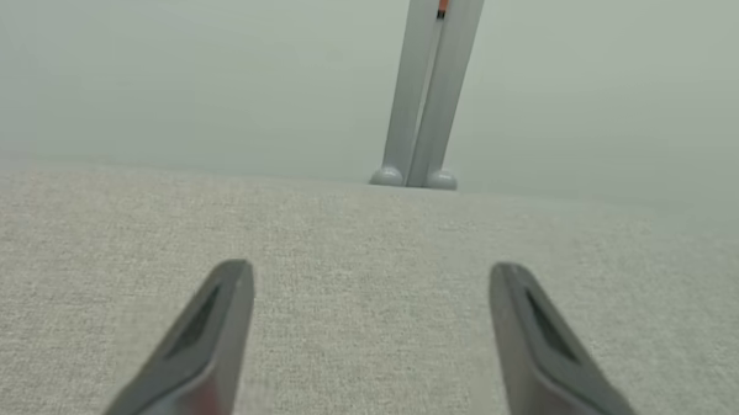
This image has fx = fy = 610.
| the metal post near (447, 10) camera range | 660 mm |
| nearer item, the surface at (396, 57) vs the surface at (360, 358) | the surface at (360, 358) |
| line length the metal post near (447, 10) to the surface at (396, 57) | 71 mm |
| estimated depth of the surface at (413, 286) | 311 mm |
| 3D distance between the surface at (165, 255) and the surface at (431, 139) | 476 mm |
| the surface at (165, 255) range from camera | 306 mm |
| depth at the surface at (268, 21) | 637 mm |
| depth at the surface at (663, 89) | 730 mm |
